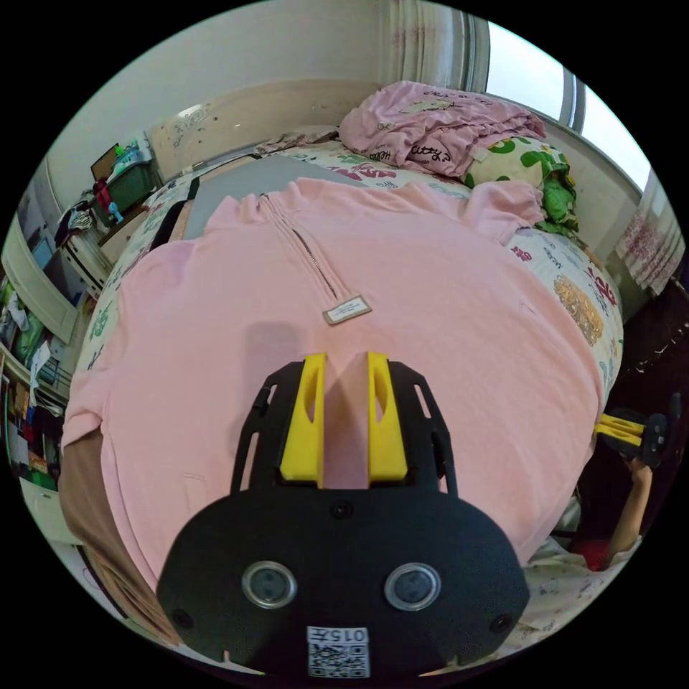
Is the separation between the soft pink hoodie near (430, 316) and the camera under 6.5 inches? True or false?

False.

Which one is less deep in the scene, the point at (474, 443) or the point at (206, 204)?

The point at (474, 443) and the point at (206, 204) differ in depth, and the closer of them is the point at (474, 443).

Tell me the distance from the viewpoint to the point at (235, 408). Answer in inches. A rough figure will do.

The camera is separated from the point at (235, 408) by 9 inches.

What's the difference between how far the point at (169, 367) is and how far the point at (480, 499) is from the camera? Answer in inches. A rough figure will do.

The range offset of the point at (169, 367) beyond the point at (480, 499) is 3 inches.

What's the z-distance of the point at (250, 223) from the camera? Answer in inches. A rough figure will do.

Looking through the camera, the point at (250, 223) is about 17 inches away.

